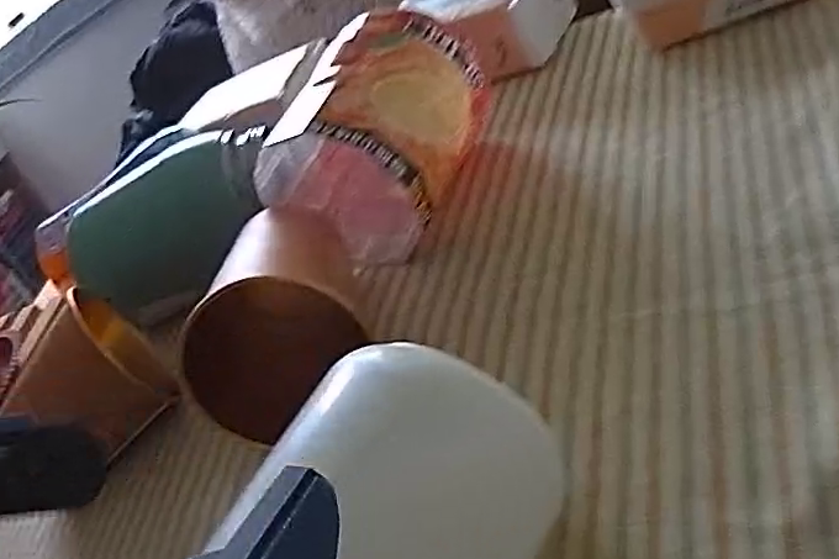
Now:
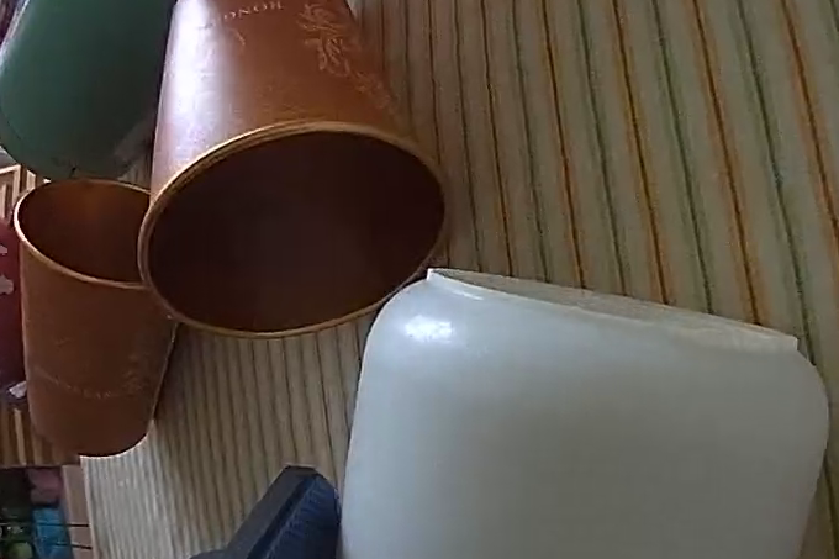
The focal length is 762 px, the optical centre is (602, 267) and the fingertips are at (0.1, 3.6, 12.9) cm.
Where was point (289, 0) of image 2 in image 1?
[324, 241]
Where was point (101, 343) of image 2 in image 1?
[82, 415]
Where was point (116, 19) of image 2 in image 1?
[191, 218]
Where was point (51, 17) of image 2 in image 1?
[136, 197]
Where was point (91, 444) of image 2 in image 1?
[43, 496]
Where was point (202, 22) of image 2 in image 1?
[269, 231]
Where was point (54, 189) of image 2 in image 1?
[92, 304]
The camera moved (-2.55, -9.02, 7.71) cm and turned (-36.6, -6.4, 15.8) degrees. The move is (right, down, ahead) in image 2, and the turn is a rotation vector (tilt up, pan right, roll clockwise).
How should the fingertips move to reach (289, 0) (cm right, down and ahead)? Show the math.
In image 1: (324, 241)
Lens distortion: too large to triangulate
Depth: about 15.9 cm
Right of the camera: about -7.3 cm
Down from the camera: about -6.2 cm
From the fingertips = (right, down, depth) - fingertips = (-7.3, -6.2, 15.9) - (0.1, 3.6, 12.9) = (-7.4, -9.8, 3.0) cm
Between the fingers? no
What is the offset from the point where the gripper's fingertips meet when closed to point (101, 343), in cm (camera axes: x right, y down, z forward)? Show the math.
In image 1: (82, 415)
Lens distortion: too large to triangulate
Depth: about 20.7 cm
Right of the camera: about -16.2 cm
Down from the camera: about 2.5 cm
From the fingertips = (right, down, depth) - fingertips = (-16.2, 2.5, 20.7) - (0.1, 3.6, 12.9) = (-16.3, -1.1, 7.8) cm
Between the fingers? no
